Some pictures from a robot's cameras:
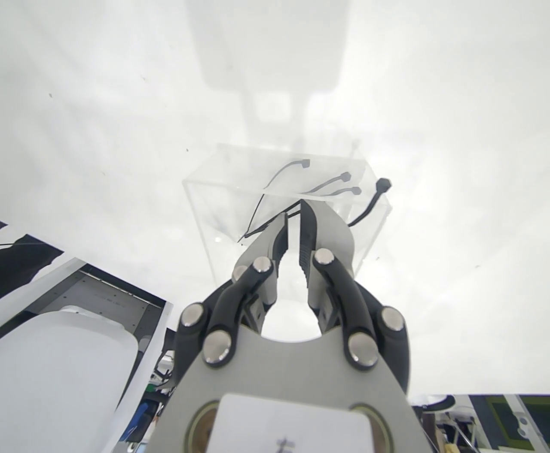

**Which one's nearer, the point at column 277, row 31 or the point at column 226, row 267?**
The point at column 277, row 31 and the point at column 226, row 267 differ in depth, and the closer of them is the point at column 277, row 31.

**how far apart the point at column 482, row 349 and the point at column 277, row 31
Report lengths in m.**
The real-world distance between the point at column 482, row 349 and the point at column 277, row 31 is approximately 0.361 m.

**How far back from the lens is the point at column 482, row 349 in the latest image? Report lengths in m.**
The camera sees the point at column 482, row 349 in the latest image at a depth of 0.224 m.

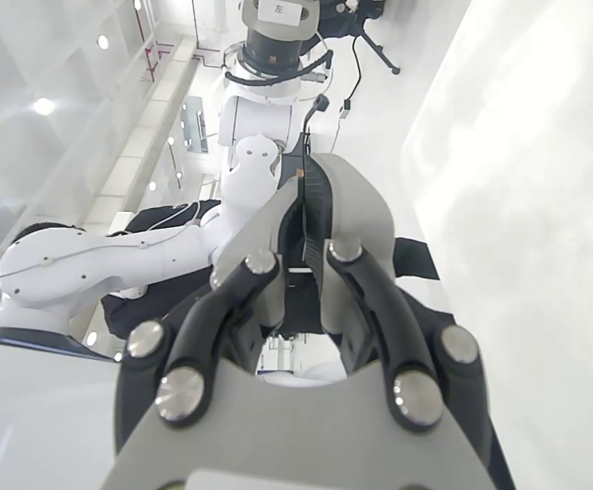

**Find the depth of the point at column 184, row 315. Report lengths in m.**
The depth of the point at column 184, row 315 is 0.084 m.

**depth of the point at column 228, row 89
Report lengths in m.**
The estimated depth of the point at column 228, row 89 from the camera is 0.316 m.

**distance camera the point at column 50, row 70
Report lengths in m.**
From where the picture was taken, the point at column 50, row 70 is about 3.570 m away.

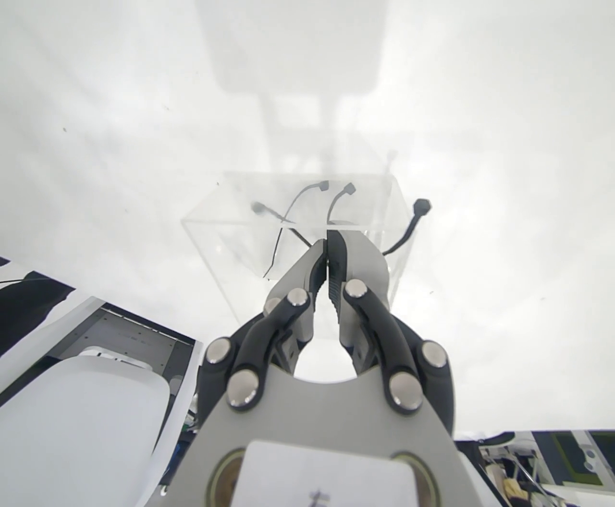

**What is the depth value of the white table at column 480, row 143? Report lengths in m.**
In this image, the depth of the white table at column 480, row 143 is roughly 0.093 m.

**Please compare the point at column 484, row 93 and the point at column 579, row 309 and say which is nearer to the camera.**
Between the point at column 484, row 93 and the point at column 579, row 309, the one that comes first in depth is the point at column 484, row 93.

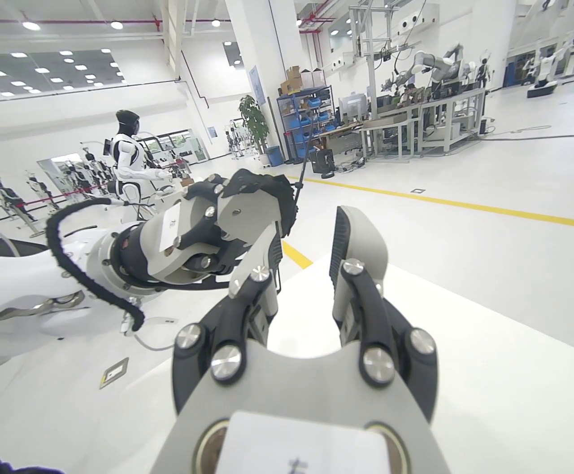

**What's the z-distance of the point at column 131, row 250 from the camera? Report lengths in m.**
In camera coordinates, the point at column 131, row 250 has a depth of 0.172 m.

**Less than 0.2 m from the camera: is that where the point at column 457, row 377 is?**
no

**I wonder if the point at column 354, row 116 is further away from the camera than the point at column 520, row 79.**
no

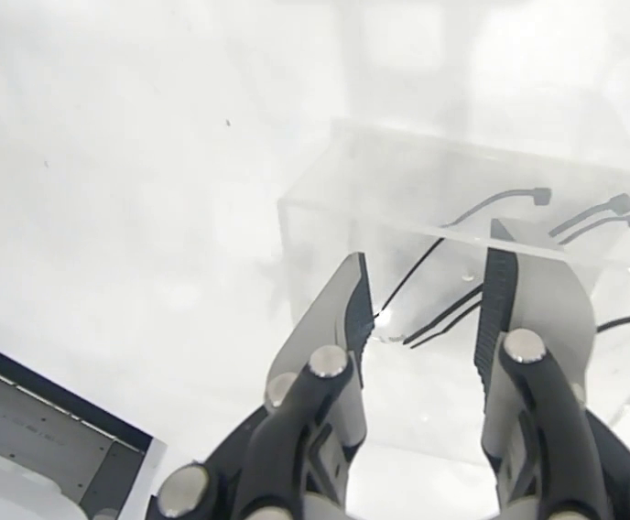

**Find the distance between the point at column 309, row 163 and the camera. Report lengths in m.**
The camera sees the point at column 309, row 163 at a depth of 0.131 m.

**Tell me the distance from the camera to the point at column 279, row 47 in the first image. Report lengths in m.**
In camera coordinates, the point at column 279, row 47 in the first image has a depth of 0.085 m.

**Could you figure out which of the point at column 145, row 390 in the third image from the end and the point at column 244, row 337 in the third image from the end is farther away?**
As for the point at column 145, row 390 in the third image from the end and the point at column 244, row 337 in the third image from the end, the farther away is the point at column 145, row 390 in the third image from the end.

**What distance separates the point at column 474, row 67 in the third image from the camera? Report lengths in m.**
The point at column 474, row 67 in the third image sits 0.077 m from the camera.

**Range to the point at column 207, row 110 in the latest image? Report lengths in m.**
The z-distance from the camera to the point at column 207, row 110 in the latest image is 0.134 m.

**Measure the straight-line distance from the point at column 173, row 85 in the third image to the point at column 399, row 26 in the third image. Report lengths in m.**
The Euclidean distance from the point at column 173, row 85 in the third image to the point at column 399, row 26 in the third image measures 0.094 m.

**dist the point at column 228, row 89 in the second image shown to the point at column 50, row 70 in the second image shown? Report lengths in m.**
The vector from the point at column 228, row 89 in the second image shown to the point at column 50, row 70 in the second image shown has a length of 4.887 m.

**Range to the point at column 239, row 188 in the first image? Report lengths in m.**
The camera sees the point at column 239, row 188 in the first image at a depth of 0.131 m.

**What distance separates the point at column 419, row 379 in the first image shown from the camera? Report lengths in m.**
The point at column 419, row 379 in the first image shown appears at a camera distance of 0.313 m.

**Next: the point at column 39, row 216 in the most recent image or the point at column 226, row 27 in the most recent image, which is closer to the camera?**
Checking the point at column 39, row 216 in the most recent image against the point at column 226, row 27 in the most recent image, the one with less depth is the point at column 226, row 27 in the most recent image.

